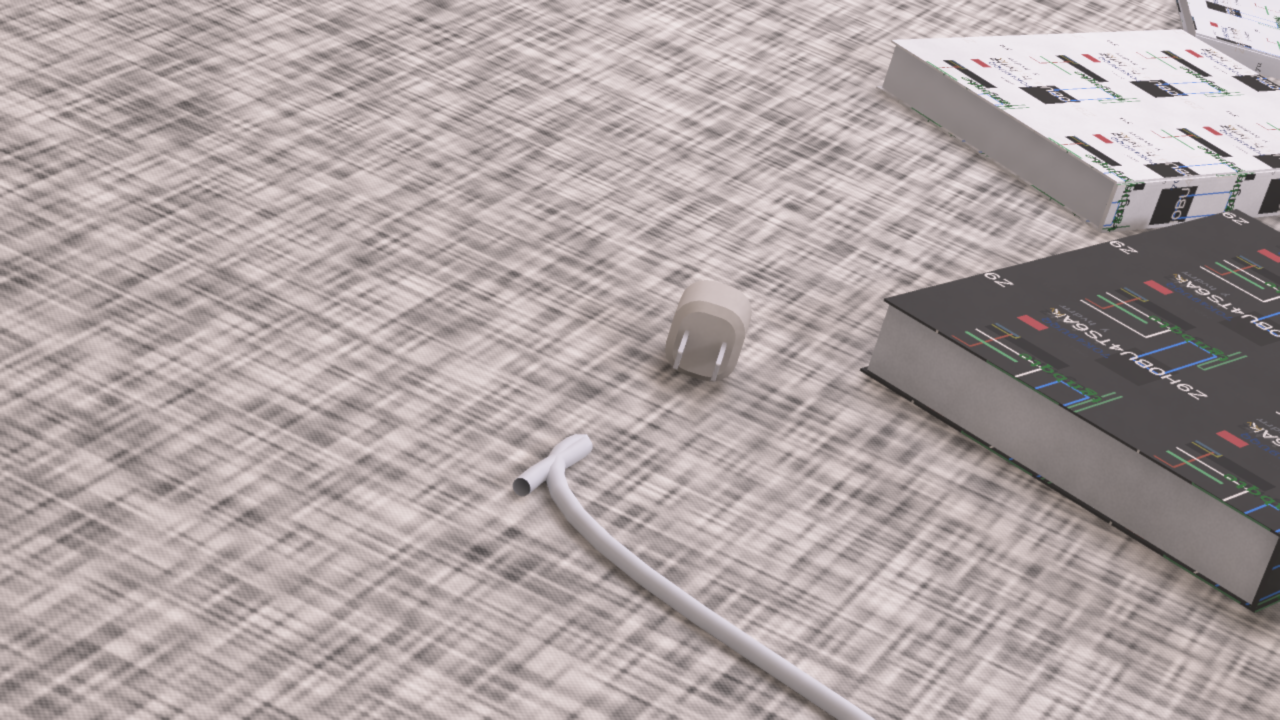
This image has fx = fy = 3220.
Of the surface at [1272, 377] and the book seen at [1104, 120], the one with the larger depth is the book seen at [1104, 120].
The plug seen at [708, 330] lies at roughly 103.9 cm from the camera.
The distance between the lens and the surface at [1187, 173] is 129.8 cm.
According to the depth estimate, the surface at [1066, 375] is 106.3 cm from the camera.
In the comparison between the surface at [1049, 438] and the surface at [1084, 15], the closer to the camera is the surface at [1049, 438].
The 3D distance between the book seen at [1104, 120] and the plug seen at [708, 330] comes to 34.8 cm.
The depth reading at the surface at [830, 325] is 111.9 cm.
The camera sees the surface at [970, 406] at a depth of 106.6 cm.
